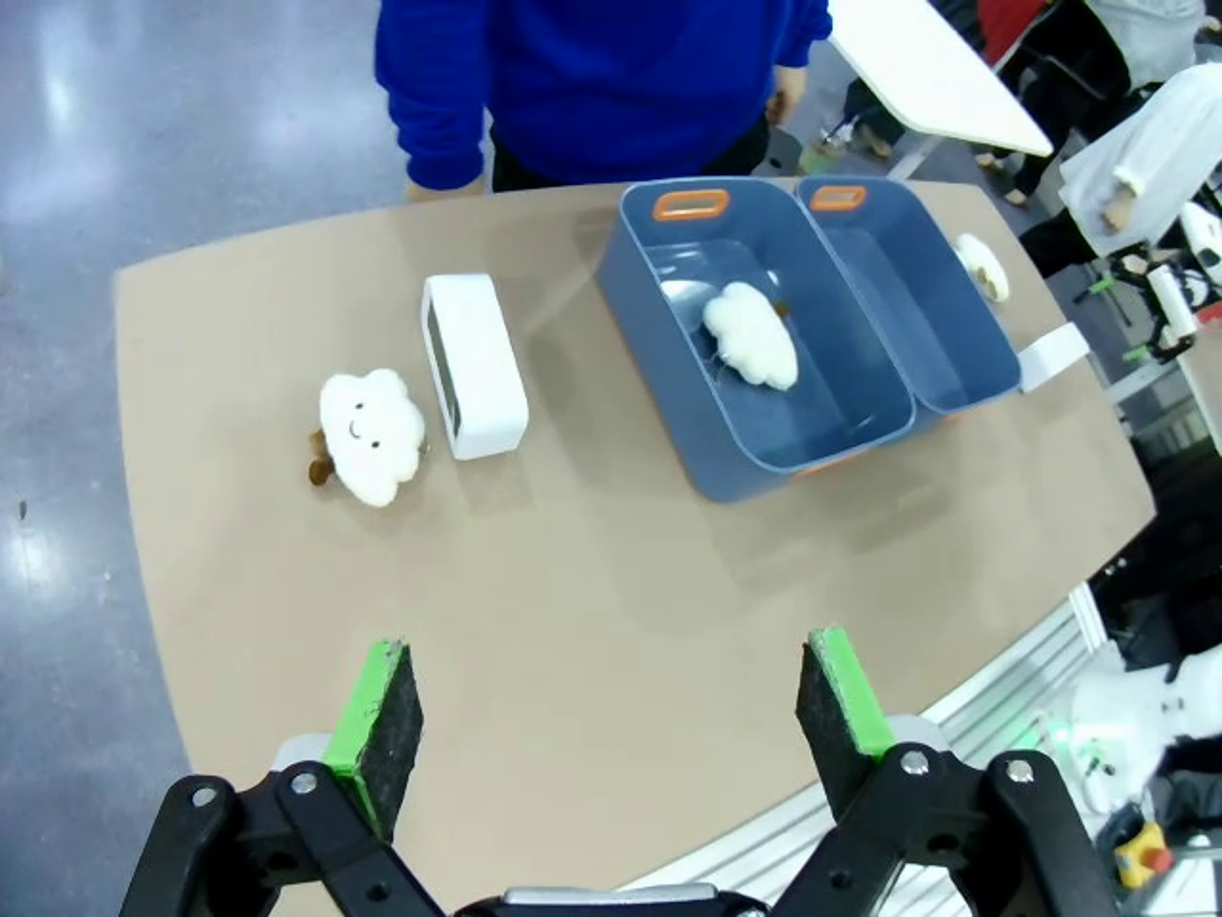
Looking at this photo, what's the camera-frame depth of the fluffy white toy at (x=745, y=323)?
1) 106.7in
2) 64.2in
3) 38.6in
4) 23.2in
4

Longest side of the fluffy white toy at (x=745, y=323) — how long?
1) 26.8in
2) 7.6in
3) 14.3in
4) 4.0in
4

